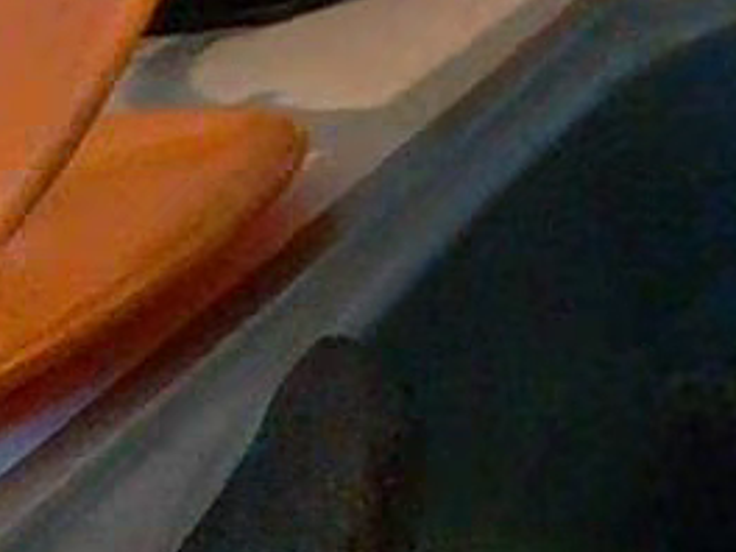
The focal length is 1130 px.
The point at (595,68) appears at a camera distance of 32.4 cm.
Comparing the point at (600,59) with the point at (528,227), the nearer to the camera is the point at (528,227).
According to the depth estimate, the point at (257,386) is 21.0 cm from the camera.
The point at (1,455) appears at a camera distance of 21.2 cm.
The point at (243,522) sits 7.4 cm from the camera.
